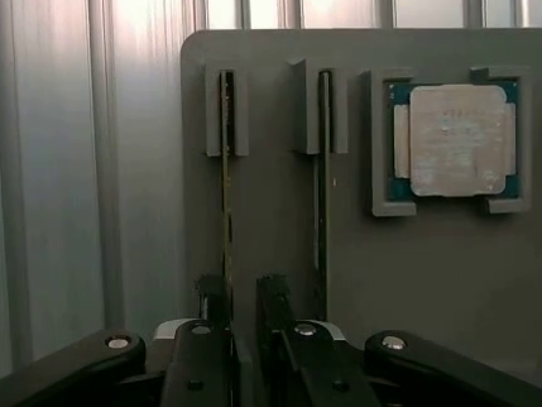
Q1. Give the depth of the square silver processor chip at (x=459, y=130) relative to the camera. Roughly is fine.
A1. Somewhere near 19 cm.

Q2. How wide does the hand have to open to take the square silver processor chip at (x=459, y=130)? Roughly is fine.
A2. The square silver processor chip at (x=459, y=130): about 4 cm.

